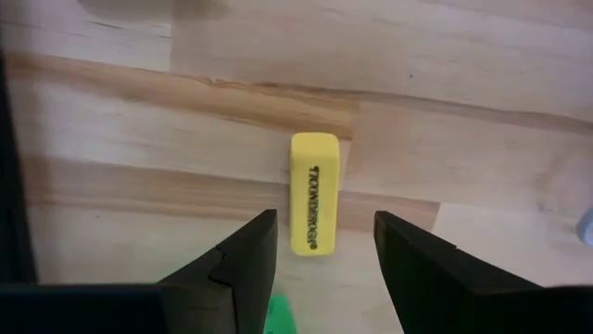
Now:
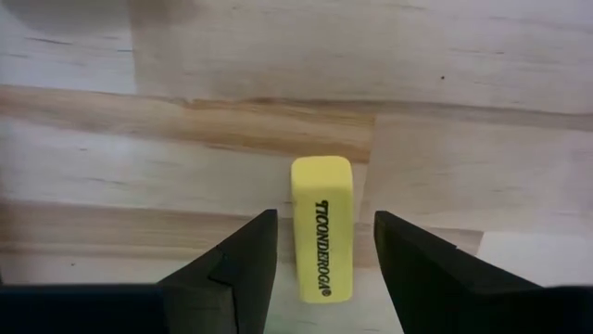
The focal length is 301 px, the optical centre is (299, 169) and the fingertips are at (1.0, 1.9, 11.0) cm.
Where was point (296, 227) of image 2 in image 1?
[291, 191]
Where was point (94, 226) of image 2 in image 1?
[119, 183]
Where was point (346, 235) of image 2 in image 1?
[332, 199]
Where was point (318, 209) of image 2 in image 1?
[311, 173]
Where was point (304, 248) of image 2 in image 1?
[297, 207]
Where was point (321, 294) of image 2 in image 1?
[309, 247]
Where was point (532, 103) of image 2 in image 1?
[478, 100]
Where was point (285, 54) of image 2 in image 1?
[292, 49]
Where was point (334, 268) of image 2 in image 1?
[321, 225]
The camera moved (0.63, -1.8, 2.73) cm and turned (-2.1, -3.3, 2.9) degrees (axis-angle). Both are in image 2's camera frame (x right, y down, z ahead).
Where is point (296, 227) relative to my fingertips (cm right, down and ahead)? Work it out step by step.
Same point in image 1: (291, 191)
Lens distortion: small
Corrected for the turn = (291, 191) rotated by (2.1, 3.3, -2.9) degrees = (309, 180)
Parallax in y = 180 - 227 = -47 px
Pixels from centre = 180 - 169 = 11 px
Depth = (focal length · move down - pixels from centre · move ahead) / parallax = (301 · (-1.8) - 11 · 2.73) / (-47) = (-541.8 - 30.03) / (-47) = -571.83 / (-47) = 12.2 cm
Right of the camera = (x - centre x) · depth / focal length = (296 - 299) · 12.2 / 301 = -0.1 cm
Down from the camera = (y - centre y) · depth / focal length = (227 - 169) · 12.2 / 301 = 2.4 cm
From the fingertips = (right, down, depth) - fingertips = (-0.1, 2.4, 12.2) - (1.0, 1.9, 11.0) = (-1.1, 0.5, 1.2) cm
Between the fingers? maybe
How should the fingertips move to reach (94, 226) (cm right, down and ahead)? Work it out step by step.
Same point in image 1: (119, 183)
Lens distortion: small
Corrected for the turn = (119, 183) rotated by (2.1, 3.3, -2.9) degrees = (143, 180)
Parallax in x = 143 - 94 = 49 px
Pixels from centre = 143 - 299 = -156 px
Depth = (focal length · move right - pixels from centre · move ahead) / parallax = (301 · 0.63 - (-156) · 2.73) / 49 = (189.63 - (-425.88)) / 49 = 615.51 / 49 = 12.6 cm
Right of the camera = (x - centre x) · depth / focal length = (94 - 299) · 12.6 / 301 = -8.6 cm
Down from the camera = (y - centre y) · depth / focal length = (226 - 169) · 12.6 / 301 = 2.4 cm
From the fingertips = (right, down, depth) - fingertips = (-8.6, 2.4, 12.6) - (1.0, 1.9, 11.0) = (-9.6, 0.5, 1.6) cm
Between the fingers? no
